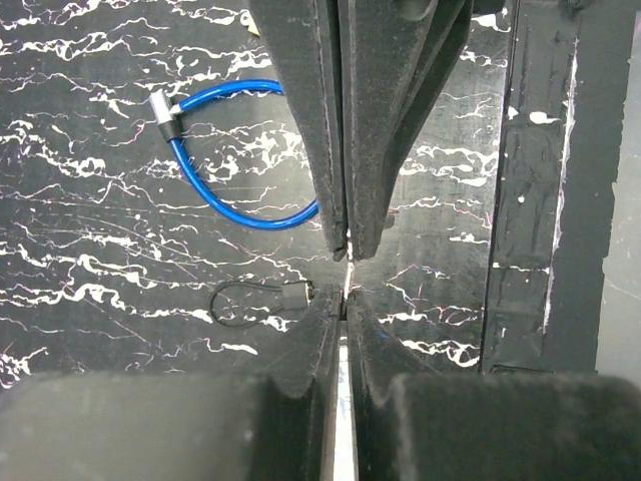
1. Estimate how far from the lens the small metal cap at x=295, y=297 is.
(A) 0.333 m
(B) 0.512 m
(B)
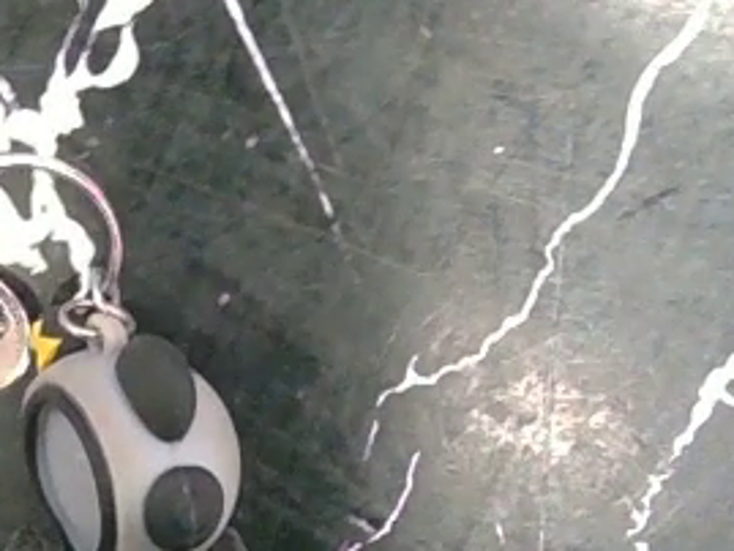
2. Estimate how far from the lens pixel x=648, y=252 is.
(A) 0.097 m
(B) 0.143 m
(B)
